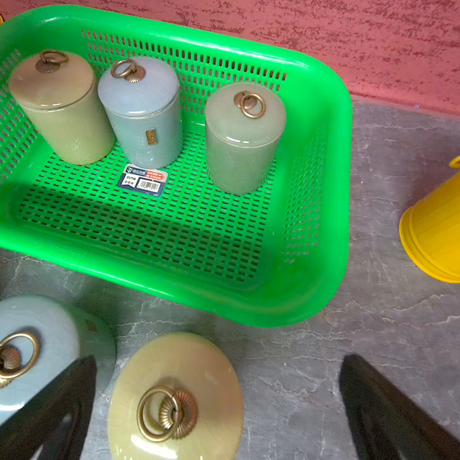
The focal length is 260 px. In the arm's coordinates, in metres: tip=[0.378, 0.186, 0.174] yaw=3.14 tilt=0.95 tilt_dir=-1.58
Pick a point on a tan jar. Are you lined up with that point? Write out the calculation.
Tan jar: at (209, 382)
Spot straight below the gripper: (212, 372)
Offset right in the image ≈ -0.002 m
Offset up in the image ≈ -0.006 m
Image right, in the arm's axes = (cos(yaw), sin(yaw)) = (cos(3.14), sin(3.14)) = (-1.000, 0.002)
Image up, in the arm's axes = (-sin(yaw), cos(yaw)) = (-0.002, -1.000)
Move = offset right × image right + offset up × image up = -0.002 × (-1.000, 0.002) + (-0.006) × (-0.002, -1.000) = (0.002, 0.006) m
Goal = tip + move = (0.378, 0.186) + (0.002, 0.006) = (0.380, 0.192) m
Length of the move = √(0.002² + 0.006²) = 0.006 m
Lined up (within 0.02 m)? 0.006 < 0.02, so yes
